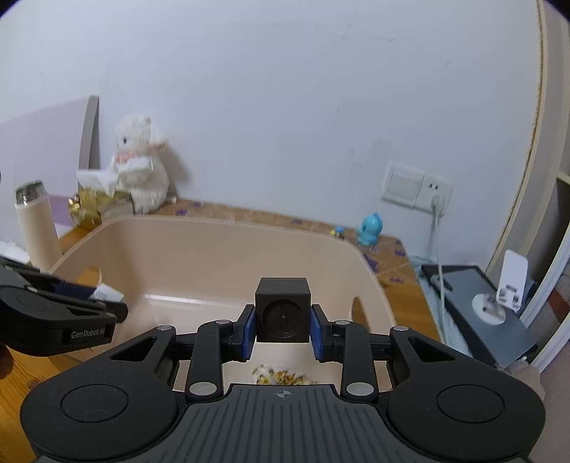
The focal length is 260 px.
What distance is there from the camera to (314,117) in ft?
1.693

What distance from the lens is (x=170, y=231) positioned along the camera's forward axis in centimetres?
29.9

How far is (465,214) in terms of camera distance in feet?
1.826

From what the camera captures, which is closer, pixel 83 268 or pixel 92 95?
pixel 83 268

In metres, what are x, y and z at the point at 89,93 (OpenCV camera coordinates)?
(-0.559, -0.461, 0.527)

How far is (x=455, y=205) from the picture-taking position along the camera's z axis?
552 millimetres

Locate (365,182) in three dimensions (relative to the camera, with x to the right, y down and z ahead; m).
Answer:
(0.192, -0.153, 0.570)

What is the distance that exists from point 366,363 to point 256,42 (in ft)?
2.015

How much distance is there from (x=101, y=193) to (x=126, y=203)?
0.063 meters

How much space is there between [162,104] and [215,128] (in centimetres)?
16.2

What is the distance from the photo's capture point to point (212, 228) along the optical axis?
300mm

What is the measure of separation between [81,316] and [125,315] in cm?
9.8

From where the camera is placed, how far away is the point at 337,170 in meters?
0.568

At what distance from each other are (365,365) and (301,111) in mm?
555

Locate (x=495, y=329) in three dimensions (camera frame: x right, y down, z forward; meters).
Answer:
(0.446, 0.164, 0.401)

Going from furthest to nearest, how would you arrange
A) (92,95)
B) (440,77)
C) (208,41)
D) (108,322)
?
(92,95) > (208,41) > (440,77) > (108,322)

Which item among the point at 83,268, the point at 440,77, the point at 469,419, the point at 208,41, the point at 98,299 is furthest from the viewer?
the point at 208,41

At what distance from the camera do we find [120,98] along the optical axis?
0.534 m

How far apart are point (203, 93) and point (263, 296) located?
56.8cm

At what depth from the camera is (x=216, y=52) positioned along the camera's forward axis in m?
0.462

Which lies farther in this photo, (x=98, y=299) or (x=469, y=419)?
(x=98, y=299)

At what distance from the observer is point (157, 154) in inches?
22.28

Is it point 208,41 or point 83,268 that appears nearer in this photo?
point 83,268
